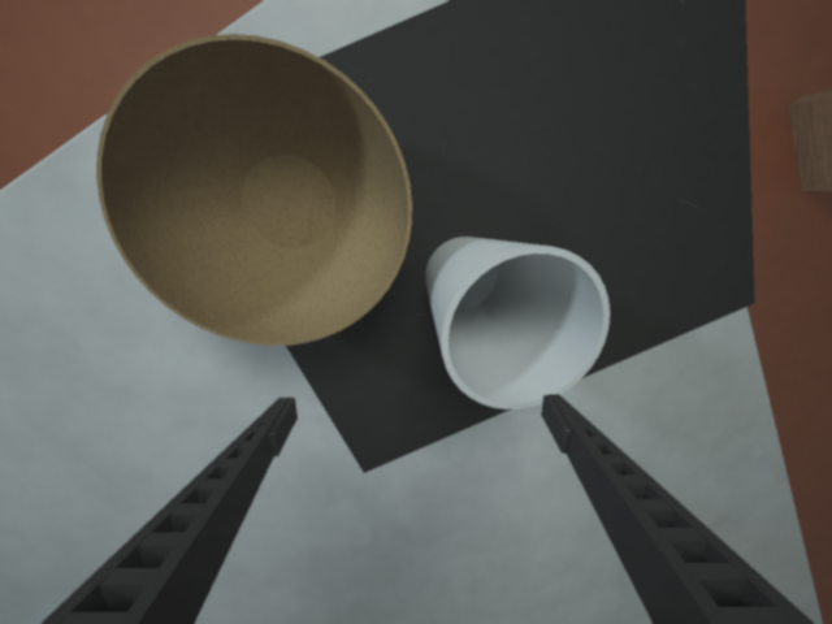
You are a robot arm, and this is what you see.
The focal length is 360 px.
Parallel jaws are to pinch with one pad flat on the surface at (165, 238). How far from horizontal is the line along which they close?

25 degrees

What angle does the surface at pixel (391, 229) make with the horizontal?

69 degrees

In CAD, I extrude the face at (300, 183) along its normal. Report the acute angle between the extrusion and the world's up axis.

0 degrees

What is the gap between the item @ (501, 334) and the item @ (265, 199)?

2 cm

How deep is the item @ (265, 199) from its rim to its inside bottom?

7 cm

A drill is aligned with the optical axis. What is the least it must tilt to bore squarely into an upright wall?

68 degrees

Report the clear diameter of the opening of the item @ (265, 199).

14 cm

